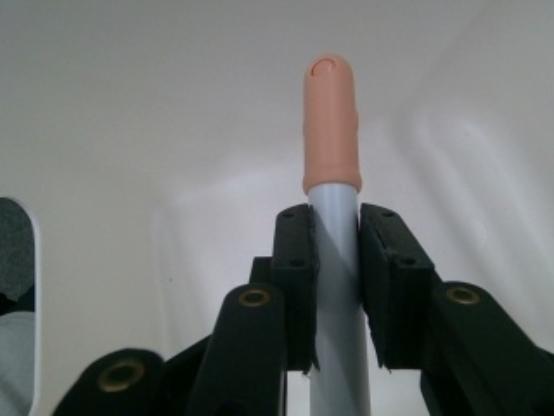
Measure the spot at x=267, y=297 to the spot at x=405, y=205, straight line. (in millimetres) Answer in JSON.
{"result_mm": 176}

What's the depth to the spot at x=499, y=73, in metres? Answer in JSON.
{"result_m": 0.193}

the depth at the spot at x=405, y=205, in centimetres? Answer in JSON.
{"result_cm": 22.6}

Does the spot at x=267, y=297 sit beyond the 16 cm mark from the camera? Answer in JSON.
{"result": false}

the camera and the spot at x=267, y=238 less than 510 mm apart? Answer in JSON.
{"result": true}

